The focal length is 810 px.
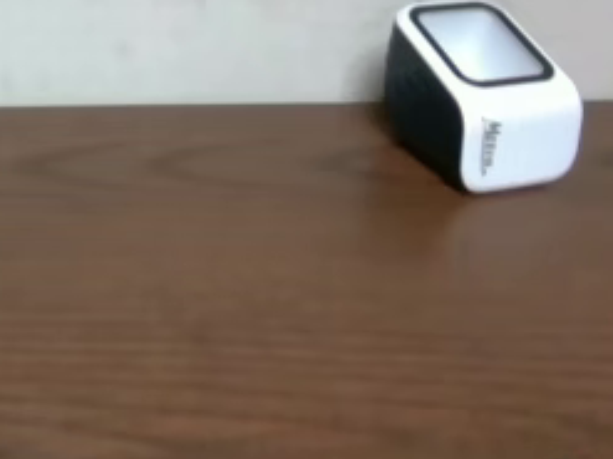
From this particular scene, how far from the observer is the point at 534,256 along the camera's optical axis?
0.477m

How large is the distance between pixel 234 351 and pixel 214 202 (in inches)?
5.36

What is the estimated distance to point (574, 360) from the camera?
1.319 feet

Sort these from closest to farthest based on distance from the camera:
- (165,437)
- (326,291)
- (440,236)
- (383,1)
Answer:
(165,437), (326,291), (440,236), (383,1)

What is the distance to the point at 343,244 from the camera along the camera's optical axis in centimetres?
46.5

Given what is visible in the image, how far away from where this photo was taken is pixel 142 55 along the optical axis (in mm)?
581

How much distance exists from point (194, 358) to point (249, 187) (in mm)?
167

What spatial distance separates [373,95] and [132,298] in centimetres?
31.5

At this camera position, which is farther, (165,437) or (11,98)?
(11,98)

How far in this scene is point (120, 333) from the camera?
0.371 meters

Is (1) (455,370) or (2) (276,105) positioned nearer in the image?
(1) (455,370)

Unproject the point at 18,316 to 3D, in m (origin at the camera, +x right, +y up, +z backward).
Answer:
(-0.138, -0.042, -0.370)

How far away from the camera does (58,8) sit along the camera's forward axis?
0.547 m

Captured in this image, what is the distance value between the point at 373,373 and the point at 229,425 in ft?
0.245

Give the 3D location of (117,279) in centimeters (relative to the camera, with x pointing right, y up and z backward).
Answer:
(-9.8, -2.6, -40.8)

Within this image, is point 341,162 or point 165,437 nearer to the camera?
point 165,437

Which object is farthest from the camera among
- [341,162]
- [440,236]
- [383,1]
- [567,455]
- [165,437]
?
[383,1]

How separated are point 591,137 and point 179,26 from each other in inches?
12.07

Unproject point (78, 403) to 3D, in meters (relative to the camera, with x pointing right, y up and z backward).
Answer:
(-0.096, -0.073, -0.328)

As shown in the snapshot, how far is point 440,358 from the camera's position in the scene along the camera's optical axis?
1.277 ft

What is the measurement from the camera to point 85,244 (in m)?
0.431

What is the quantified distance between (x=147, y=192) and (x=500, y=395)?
23.3 centimetres

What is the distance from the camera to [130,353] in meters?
0.360
